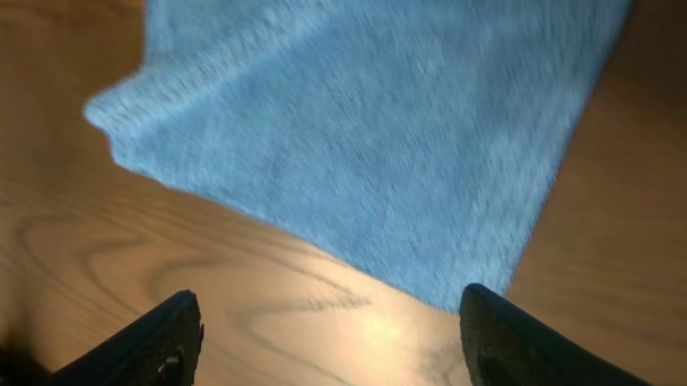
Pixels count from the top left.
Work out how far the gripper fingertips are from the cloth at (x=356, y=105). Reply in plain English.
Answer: Measured at the fingertips, my distance to the cloth at (x=356, y=105) is 14.1 cm.
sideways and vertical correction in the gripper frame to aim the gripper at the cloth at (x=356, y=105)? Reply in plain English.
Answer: To center the cloth at (x=356, y=105) on the tool axis, the gripper moves 1.9 cm right and 2.3 cm up.
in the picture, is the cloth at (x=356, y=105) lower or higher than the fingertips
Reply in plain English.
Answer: In the picture, the cloth at (x=356, y=105) appears higher than the fingertips.
